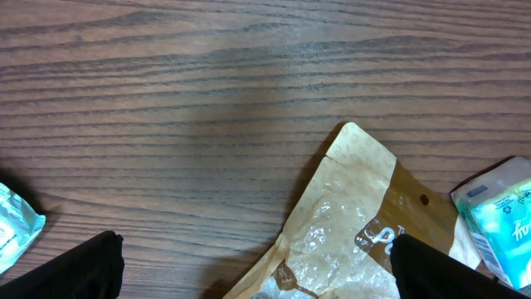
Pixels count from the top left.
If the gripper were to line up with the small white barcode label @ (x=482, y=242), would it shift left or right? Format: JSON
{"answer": "right"}
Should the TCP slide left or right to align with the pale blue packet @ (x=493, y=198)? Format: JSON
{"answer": "right"}
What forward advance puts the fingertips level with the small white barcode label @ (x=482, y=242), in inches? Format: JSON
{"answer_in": 3}
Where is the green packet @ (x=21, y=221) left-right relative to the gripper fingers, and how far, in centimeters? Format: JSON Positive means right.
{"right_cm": -16}
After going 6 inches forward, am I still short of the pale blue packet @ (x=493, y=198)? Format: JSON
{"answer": false}
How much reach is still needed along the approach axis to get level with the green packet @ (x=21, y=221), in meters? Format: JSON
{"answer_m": 0.07}
